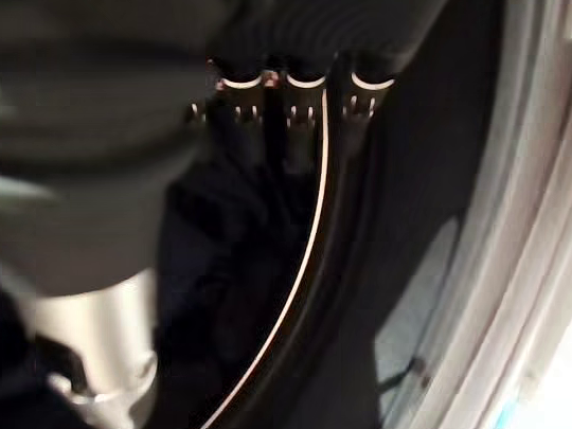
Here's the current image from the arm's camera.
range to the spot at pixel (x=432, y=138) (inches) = 6.0
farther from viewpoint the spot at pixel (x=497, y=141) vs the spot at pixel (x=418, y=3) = spot at pixel (x=497, y=141)
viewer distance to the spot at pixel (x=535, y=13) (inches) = 5.6
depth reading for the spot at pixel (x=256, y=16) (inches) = 2.5
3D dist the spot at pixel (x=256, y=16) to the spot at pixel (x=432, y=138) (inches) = 4.4
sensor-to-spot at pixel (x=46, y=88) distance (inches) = 1.7
